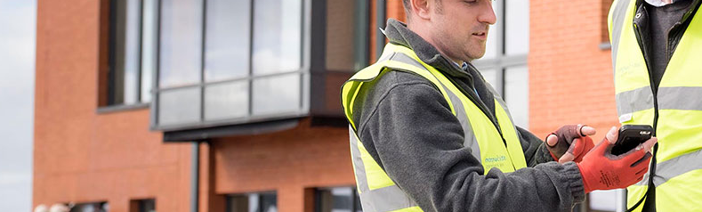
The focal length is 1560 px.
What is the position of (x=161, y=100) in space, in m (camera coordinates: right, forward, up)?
(-2.73, 22.40, 0.08)

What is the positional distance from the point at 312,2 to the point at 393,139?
53.7 feet

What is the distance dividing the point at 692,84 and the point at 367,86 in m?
0.90

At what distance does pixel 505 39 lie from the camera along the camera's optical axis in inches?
708

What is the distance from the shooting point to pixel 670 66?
4156 millimetres

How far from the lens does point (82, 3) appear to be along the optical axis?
2540cm

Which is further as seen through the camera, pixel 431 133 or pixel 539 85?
pixel 539 85

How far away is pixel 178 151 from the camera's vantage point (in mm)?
23814

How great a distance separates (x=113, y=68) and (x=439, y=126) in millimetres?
22207

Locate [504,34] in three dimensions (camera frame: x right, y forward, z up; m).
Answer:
(1.77, 17.95, 0.83)

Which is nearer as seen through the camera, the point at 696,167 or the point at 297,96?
the point at 696,167

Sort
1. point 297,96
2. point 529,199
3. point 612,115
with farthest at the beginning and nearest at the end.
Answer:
point 297,96 > point 612,115 > point 529,199

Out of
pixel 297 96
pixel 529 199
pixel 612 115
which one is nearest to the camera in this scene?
pixel 529 199

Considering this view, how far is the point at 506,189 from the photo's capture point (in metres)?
3.55

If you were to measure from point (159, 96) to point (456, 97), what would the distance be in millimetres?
18913

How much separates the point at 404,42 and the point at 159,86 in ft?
61.6

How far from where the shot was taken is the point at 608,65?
1621 cm

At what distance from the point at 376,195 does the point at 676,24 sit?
3.18 ft

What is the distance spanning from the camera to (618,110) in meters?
4.50

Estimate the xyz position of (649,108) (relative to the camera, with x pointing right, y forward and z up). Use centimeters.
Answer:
(81, 422, -1)

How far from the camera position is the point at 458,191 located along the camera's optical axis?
353 centimetres

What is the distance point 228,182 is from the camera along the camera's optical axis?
22623mm

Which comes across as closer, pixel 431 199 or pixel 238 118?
pixel 431 199
